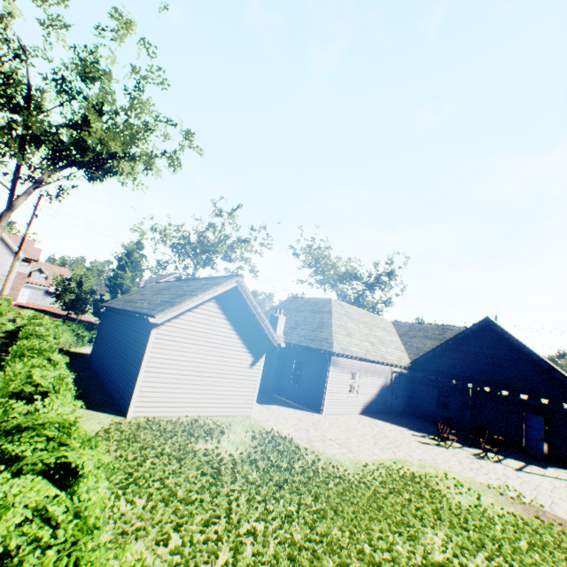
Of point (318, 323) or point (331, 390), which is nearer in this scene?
point (331, 390)

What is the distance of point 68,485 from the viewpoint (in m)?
2.96

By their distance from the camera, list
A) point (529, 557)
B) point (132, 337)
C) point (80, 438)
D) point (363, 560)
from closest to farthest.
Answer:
1. point (80, 438)
2. point (363, 560)
3. point (529, 557)
4. point (132, 337)

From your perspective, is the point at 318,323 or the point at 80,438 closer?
the point at 80,438

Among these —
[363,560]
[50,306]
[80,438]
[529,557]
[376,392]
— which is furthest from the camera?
[50,306]

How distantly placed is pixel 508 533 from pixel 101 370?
16.3 meters

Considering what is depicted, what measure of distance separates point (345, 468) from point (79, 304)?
28120mm

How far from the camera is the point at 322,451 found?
10.0 m

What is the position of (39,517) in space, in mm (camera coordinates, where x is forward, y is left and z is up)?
(2395, 2062, -1979)

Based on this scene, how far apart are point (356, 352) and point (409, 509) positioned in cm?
1113

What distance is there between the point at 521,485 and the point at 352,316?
1405cm

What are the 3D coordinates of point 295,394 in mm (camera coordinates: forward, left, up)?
(17516, -739, -6869)

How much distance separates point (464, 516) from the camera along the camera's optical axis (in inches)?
283

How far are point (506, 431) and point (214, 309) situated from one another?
19177 mm

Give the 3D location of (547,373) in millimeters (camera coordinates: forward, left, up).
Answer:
(16750, -15572, -5313)

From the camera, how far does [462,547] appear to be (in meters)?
5.95

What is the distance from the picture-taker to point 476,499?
8562mm

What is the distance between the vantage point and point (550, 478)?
40.2 feet

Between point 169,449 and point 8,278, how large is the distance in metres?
26.8

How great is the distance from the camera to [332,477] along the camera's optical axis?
7918 millimetres

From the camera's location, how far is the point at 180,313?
1073cm

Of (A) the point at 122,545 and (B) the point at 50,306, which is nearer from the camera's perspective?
(A) the point at 122,545

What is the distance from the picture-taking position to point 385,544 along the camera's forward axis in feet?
18.3
